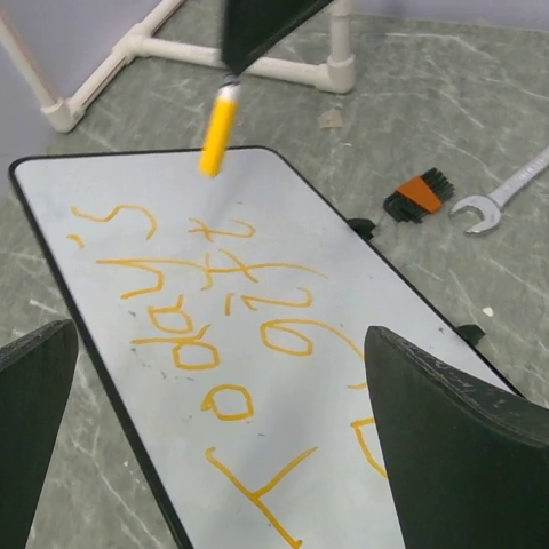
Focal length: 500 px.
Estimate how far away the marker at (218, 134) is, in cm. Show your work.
Real size ≈ 5.3 cm
Endpoints: (208, 175), (233, 76)
Size in the image = √((233 - 208)² + (175 - 76)²) = 102 px
Depth = focal length × real size / size in the image = 500 × 5.3 / 102 = 26.0 cm
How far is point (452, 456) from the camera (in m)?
0.088
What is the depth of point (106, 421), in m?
0.487
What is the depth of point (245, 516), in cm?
26.3
